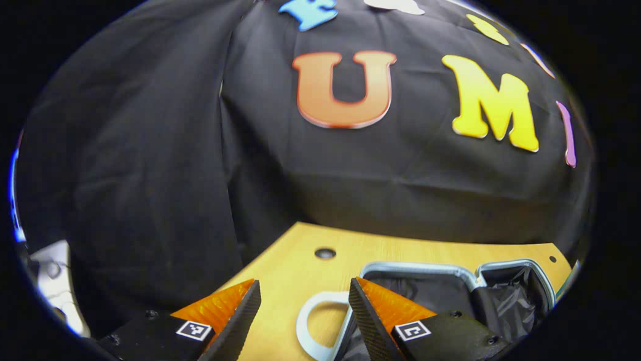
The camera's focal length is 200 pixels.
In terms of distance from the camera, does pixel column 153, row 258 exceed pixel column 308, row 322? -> Yes
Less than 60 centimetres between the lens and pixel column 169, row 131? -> Yes
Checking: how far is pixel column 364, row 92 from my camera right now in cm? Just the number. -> 46.4
